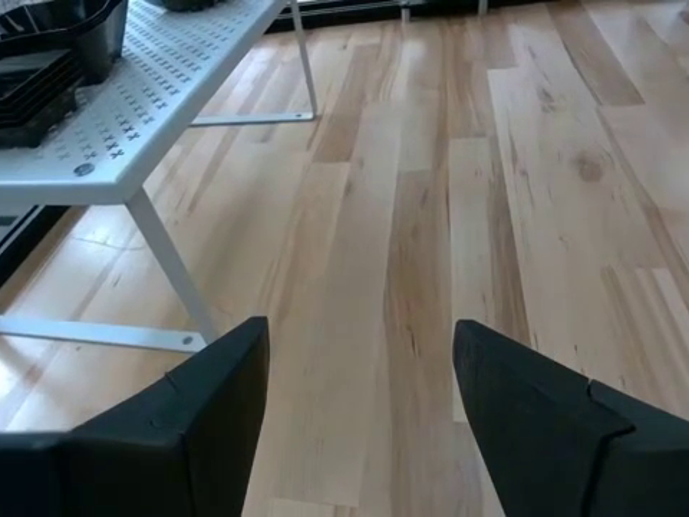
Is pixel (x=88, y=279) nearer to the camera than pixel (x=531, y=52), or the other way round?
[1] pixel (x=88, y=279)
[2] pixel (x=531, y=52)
[1]

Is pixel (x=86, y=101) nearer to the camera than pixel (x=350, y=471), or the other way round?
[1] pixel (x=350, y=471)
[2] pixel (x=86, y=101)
[1]

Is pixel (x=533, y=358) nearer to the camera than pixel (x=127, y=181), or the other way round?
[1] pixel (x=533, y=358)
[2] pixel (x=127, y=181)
[1]

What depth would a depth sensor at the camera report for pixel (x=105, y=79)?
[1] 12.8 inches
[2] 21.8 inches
[1]

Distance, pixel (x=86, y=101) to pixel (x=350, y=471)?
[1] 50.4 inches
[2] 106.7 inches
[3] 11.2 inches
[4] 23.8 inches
[3]

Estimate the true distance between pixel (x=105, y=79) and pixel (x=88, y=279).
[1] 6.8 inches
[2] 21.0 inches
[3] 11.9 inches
[1]

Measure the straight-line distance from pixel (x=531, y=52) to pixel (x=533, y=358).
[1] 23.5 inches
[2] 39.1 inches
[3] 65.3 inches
[1]

